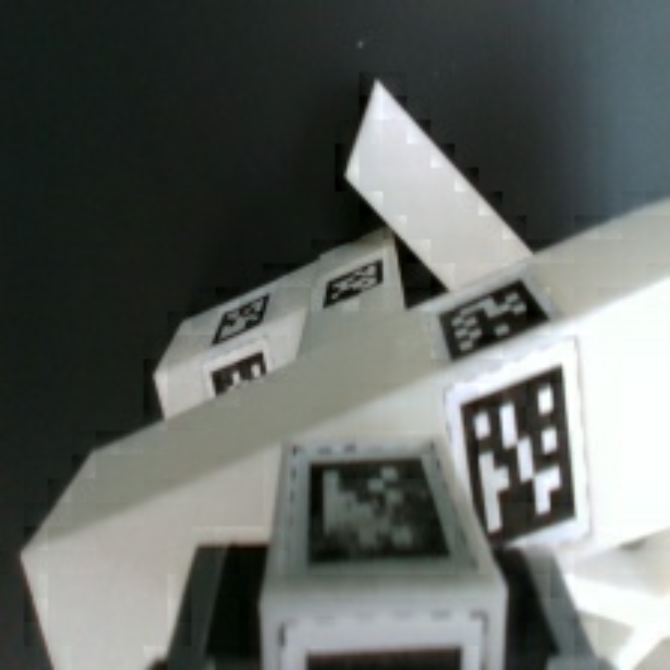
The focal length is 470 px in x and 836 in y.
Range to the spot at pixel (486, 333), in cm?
approx. 9.9 centimetres
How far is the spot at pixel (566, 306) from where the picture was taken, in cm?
approx. 9.4 centimetres
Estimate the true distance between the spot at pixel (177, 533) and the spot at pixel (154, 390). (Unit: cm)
approx. 11.4 centimetres
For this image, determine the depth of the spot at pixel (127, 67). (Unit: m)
approx. 0.182 metres
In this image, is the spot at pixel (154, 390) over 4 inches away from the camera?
yes
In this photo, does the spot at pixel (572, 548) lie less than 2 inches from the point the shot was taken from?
no
